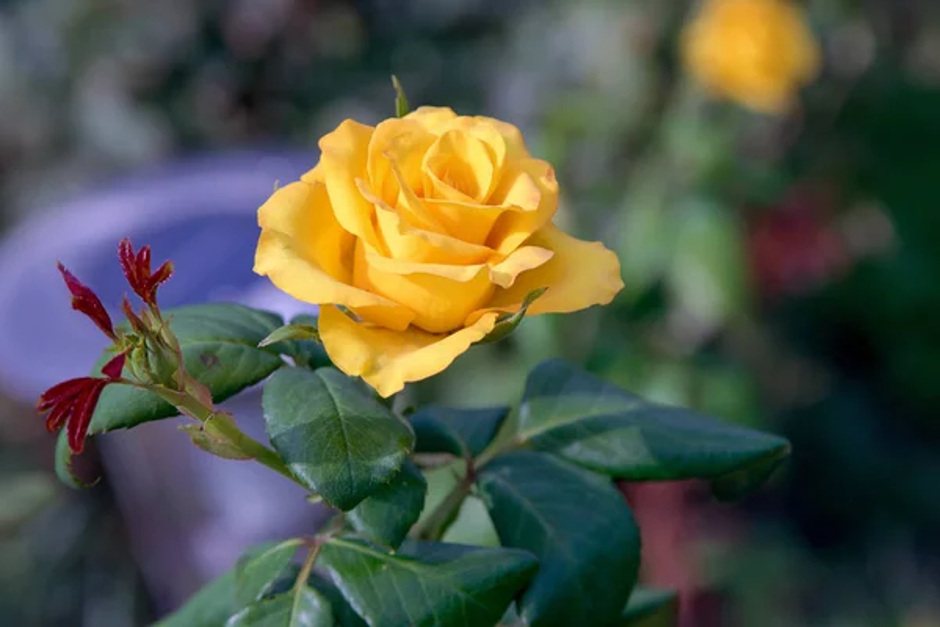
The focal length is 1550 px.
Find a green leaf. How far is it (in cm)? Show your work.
Position in the image: (639, 433)
Edges: (520, 405), (774, 467)
Apparent span = sqrt((774 - 520)^2 + (467 - 405)^2) = 261 px
Actual span: about 7.3 cm
Depth = focal length * actual span / apparent span = 1550 * 7.3 / 261 = 43.4 cm
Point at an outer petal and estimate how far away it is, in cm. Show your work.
Position in the image: (394, 350)
Edges: (323, 345), (483, 337)
Apparent span = sqrt((483 - 323)^2 + (345 - 337)^2) = 160 px
Actual span: about 3.8 cm
Depth = focal length * actual span / apparent span = 1550 * 3.8 / 160 = 36.8 cm
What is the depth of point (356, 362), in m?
0.367
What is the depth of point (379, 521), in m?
0.372
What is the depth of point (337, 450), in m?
0.367
